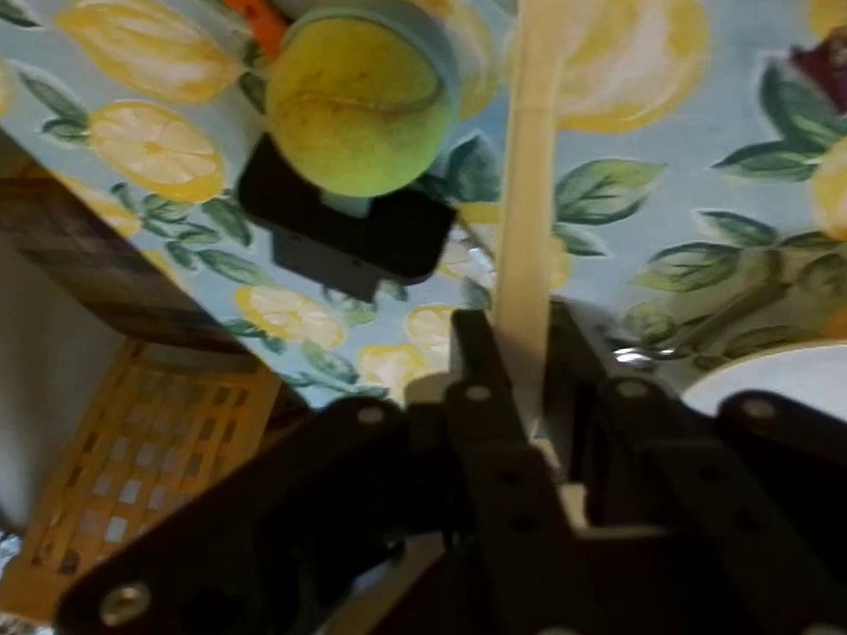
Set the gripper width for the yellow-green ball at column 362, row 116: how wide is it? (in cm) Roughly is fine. 6
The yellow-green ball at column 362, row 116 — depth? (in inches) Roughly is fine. 10
